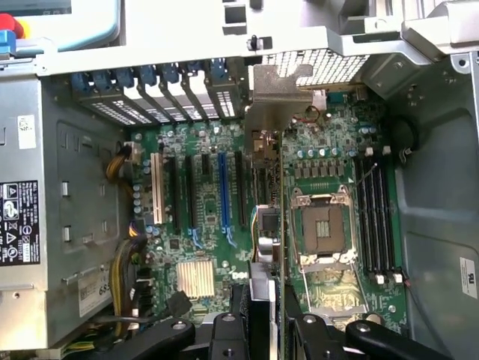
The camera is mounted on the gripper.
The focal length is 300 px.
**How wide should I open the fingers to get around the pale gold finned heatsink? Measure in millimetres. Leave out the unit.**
44

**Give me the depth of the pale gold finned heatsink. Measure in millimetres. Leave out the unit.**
359

